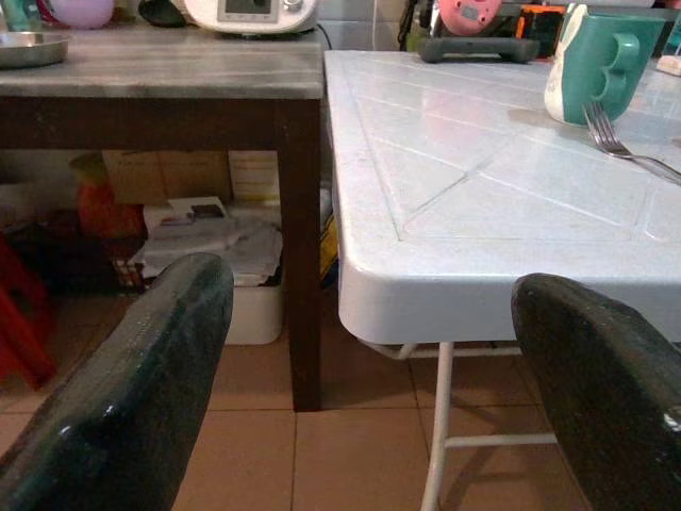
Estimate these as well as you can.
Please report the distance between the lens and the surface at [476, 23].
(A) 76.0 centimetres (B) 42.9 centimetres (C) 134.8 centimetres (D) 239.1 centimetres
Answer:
A
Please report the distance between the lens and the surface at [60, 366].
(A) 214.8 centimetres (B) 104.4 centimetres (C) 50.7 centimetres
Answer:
B
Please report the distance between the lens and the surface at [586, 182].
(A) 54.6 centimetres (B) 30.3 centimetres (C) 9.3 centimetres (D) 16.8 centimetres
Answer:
B
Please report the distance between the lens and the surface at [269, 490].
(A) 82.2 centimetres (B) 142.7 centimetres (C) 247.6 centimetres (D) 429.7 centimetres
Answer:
A
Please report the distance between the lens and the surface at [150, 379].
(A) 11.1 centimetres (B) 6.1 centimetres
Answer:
B
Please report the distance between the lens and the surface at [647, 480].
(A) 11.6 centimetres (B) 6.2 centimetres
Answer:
B
